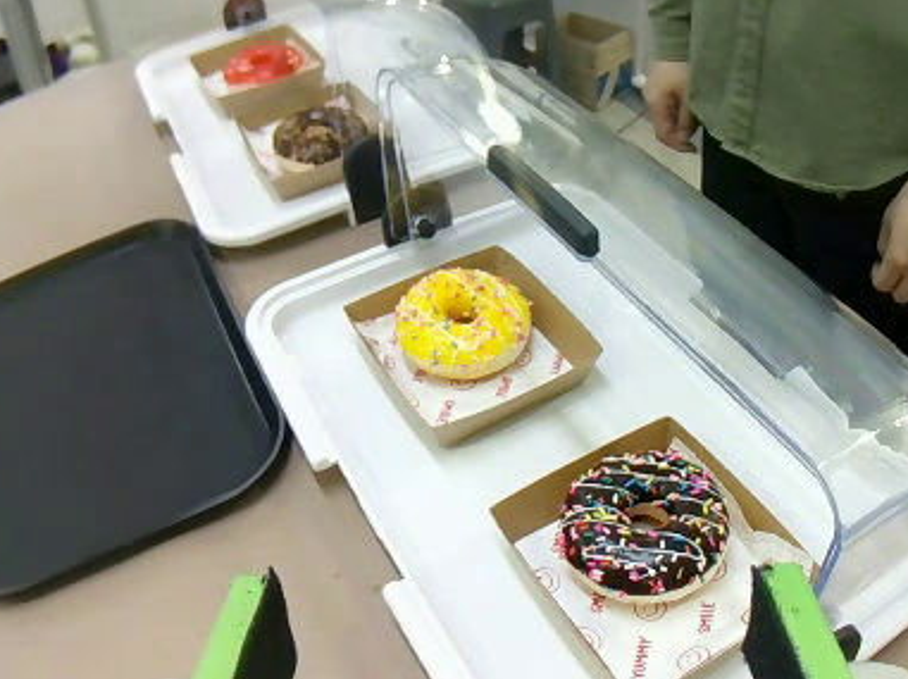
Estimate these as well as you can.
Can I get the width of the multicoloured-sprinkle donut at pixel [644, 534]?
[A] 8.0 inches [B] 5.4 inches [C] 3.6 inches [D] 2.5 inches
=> C
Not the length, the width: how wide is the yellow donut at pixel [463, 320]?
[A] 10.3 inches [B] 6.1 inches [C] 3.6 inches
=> C
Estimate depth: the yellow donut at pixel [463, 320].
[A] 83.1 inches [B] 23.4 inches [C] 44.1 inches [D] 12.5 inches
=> B
